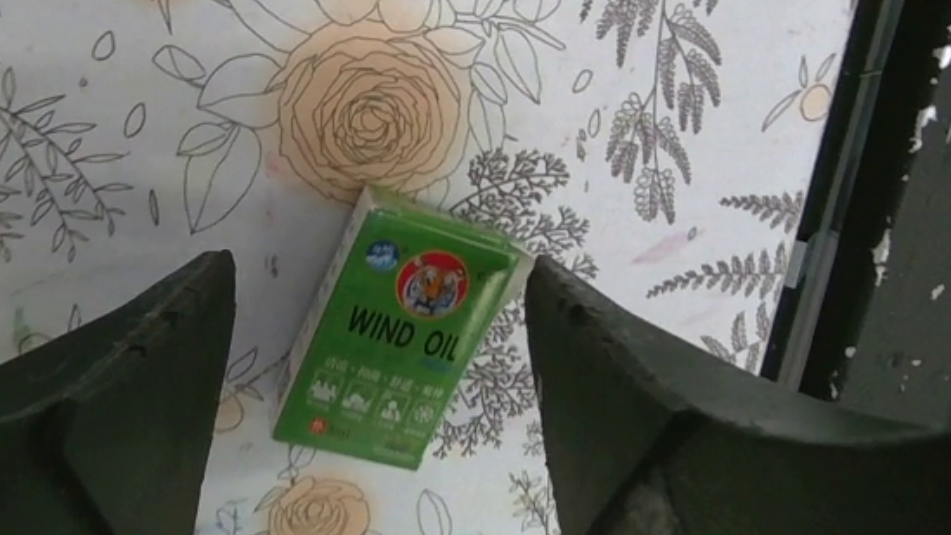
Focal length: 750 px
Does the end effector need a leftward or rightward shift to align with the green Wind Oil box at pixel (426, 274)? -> Right
